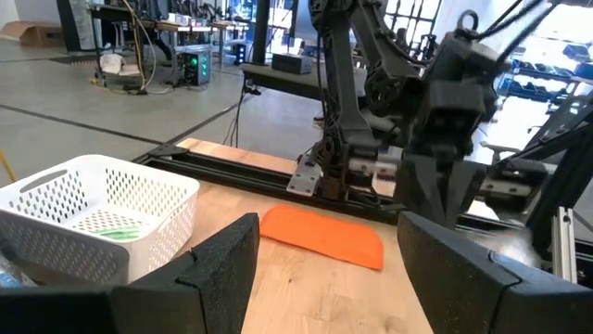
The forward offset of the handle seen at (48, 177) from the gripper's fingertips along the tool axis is 10.4 inches.
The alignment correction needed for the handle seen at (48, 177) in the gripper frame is 13.3 inches left and 3.4 inches down.
